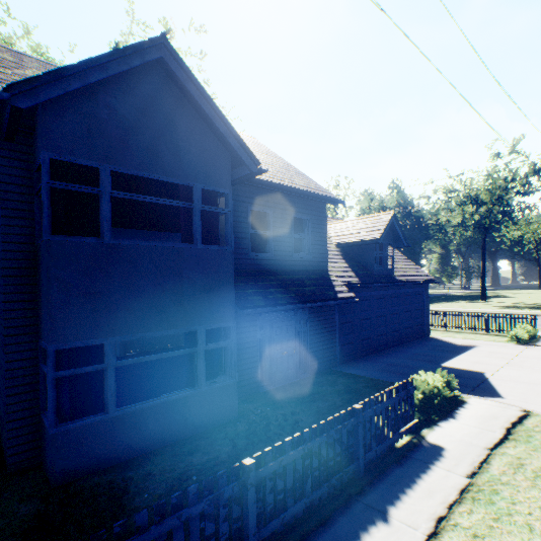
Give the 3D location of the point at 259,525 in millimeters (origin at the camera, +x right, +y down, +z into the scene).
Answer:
(-137, 3400, 4206)

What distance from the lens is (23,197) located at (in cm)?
675

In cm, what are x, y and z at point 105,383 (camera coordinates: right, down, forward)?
(-330, 228, 652)

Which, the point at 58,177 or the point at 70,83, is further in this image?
the point at 58,177

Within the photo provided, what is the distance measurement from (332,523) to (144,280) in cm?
562

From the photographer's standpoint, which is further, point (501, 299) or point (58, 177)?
point (501, 299)

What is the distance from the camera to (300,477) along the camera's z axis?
4752 millimetres

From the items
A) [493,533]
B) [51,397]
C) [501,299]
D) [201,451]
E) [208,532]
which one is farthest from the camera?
[501,299]

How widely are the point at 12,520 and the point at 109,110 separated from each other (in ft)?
24.3

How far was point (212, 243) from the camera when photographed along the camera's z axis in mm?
8747

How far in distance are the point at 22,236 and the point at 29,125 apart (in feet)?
7.13

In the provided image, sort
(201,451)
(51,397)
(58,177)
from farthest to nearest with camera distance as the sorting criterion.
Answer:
(201,451) → (58,177) → (51,397)

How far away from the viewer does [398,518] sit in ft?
14.9

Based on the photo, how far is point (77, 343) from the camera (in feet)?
20.3

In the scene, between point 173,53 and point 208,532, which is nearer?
point 208,532

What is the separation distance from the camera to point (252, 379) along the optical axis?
34.1ft

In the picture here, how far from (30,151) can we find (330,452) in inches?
323

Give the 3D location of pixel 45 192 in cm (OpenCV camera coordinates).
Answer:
(-406, -139, 601)

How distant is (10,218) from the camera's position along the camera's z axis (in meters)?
6.59

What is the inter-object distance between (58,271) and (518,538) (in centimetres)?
824

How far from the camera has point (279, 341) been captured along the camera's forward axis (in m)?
11.3

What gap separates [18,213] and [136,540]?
638 centimetres

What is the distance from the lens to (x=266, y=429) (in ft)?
25.7
